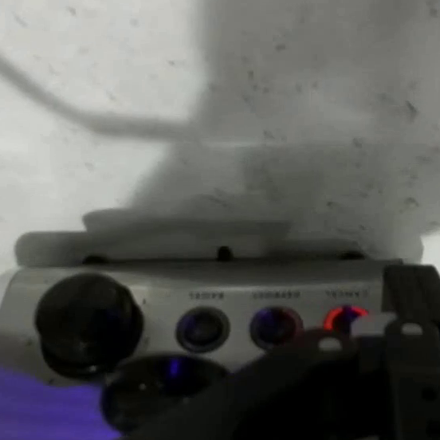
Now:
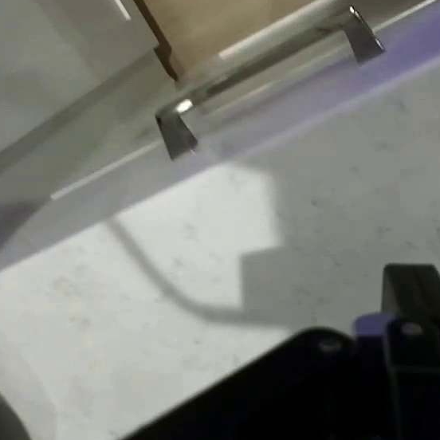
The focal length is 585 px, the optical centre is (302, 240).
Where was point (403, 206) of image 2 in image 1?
[210, 36]
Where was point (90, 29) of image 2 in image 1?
out of view
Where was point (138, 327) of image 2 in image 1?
out of view
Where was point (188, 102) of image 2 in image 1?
out of view
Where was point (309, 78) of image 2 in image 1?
out of view
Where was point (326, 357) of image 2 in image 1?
on the gripper
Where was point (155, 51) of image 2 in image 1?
out of view
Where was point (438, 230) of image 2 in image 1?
[257, 76]
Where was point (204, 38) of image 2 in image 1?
out of view
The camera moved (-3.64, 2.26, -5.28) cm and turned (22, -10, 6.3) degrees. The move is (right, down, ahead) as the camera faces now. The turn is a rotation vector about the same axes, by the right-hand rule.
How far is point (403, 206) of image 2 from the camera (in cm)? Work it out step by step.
In image 1: (210, 36)
Lens distortion: small
Without the rotation = (210, 36) rotated by (-22, 10, -6.3) degrees = (308, 275)
Shift in x = 308 - 403 = -95 px
Pixels from centre = 308 - 302 = 6 px
Depth = (focal length × move right - pixels from centre × move ahead) / shift = (585 × (-3.64) - 6 × (-5.28)) / (-95) = (-2129.4 - (-31.68)) / (-95) = -2097.72 / (-95) = 22.1 cm
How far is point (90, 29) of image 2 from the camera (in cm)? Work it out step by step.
In image 1: out of view, so can't triangulate
Estimated depth ≈ 79.9 cm
